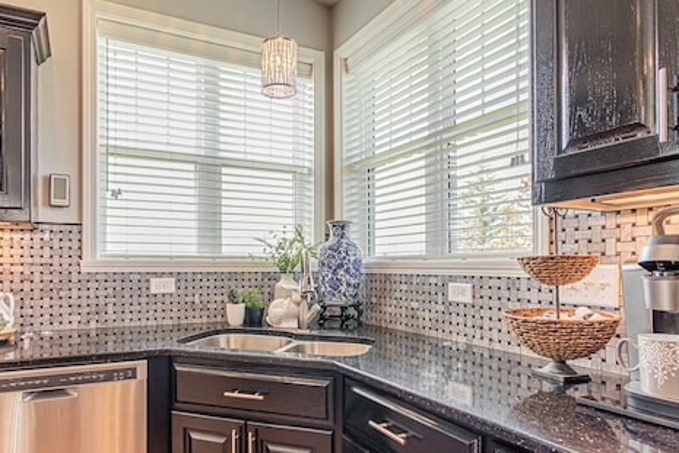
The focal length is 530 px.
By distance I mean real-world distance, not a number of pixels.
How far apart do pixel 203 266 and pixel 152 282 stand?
0.27m

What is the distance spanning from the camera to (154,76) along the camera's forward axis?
2.64 m

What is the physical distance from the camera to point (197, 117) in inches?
109

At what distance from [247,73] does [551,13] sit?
1.83m

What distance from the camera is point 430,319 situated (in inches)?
91.2

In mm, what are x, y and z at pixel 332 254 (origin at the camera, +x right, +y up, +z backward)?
(-41, -140, -2568)

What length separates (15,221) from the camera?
6.49ft

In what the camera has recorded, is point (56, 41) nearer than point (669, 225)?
No

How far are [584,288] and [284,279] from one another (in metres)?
1.41

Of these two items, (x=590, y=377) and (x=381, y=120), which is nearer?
(x=590, y=377)

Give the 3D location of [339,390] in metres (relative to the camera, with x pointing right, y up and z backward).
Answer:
(0.00, -0.54, -1.72)

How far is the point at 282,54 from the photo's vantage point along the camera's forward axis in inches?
85.1

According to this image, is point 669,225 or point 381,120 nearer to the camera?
point 669,225

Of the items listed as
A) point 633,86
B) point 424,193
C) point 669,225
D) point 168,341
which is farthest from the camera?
point 424,193

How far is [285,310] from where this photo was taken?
2539mm

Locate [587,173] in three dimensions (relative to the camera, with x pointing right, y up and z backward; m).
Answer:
(0.59, 0.13, -1.33)

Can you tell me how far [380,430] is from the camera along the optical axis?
147 centimetres

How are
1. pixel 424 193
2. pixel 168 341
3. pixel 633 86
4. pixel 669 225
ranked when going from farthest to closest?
pixel 424 193, pixel 168 341, pixel 669 225, pixel 633 86

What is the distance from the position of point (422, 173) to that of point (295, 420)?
1253 mm

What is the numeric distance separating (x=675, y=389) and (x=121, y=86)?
249 centimetres

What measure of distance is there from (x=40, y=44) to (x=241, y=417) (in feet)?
5.74

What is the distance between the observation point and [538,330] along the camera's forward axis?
1437 millimetres

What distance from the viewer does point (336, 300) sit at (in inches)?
101
